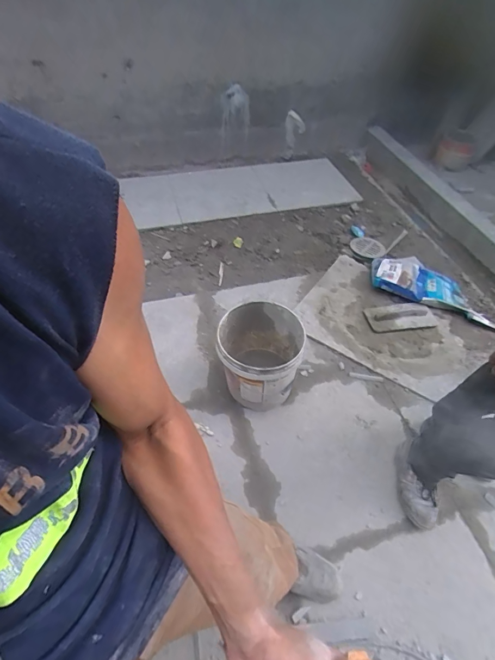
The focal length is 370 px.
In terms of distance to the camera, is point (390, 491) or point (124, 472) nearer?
point (124, 472)

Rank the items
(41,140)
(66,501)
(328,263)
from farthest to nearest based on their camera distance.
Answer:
(328,263)
(66,501)
(41,140)

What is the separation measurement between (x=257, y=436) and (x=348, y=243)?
1172 millimetres

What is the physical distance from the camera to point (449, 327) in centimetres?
156.6

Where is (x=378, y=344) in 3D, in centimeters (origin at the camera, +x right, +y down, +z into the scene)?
(54.1, 6.2, 153.8)

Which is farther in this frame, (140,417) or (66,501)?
(140,417)

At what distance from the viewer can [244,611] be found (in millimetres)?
352

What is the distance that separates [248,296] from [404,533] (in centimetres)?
109.3

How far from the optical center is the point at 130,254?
0.254 meters

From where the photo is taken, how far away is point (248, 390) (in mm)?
1275

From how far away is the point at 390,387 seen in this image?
1.452 metres

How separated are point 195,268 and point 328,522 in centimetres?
133.4

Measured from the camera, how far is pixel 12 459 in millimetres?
212

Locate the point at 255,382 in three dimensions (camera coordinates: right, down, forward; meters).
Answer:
(0.027, 0.170, 1.210)

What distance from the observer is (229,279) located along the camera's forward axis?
1893mm

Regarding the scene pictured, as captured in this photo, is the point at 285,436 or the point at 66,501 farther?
the point at 285,436

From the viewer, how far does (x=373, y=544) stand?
1114 millimetres

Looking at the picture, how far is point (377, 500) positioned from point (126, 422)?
1115mm

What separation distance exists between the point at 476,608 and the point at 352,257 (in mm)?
1436

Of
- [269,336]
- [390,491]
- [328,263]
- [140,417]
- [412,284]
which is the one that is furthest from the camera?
[328,263]

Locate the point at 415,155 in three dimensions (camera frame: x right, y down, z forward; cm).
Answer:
(111.9, -116.2, 249.1)

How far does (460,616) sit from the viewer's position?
1021 mm

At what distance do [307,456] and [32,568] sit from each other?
3.697 ft
